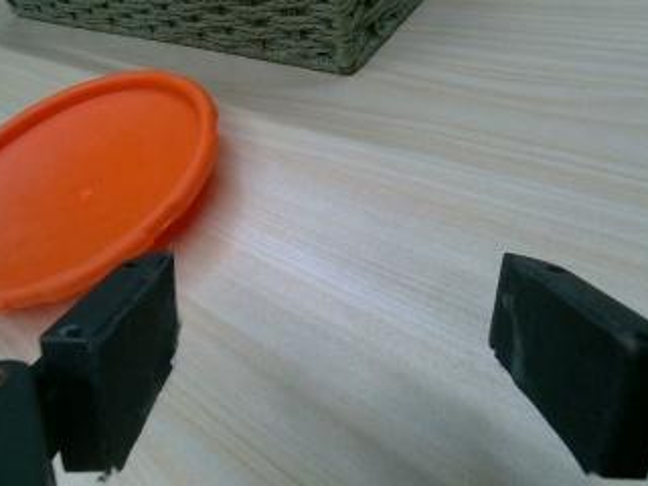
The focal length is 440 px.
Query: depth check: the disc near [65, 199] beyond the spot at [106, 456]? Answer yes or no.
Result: yes
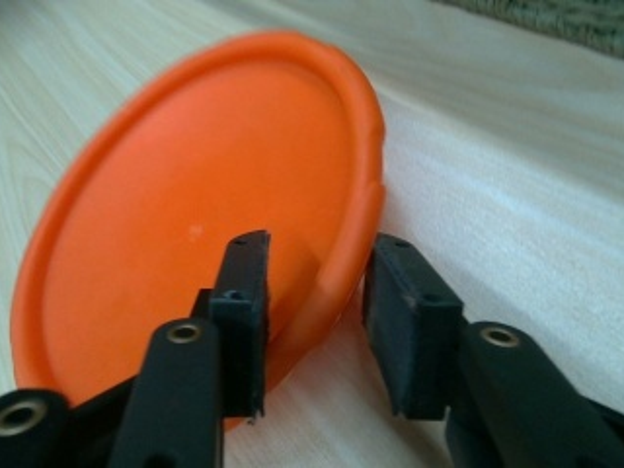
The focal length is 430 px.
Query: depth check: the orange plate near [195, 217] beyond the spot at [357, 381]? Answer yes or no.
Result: yes
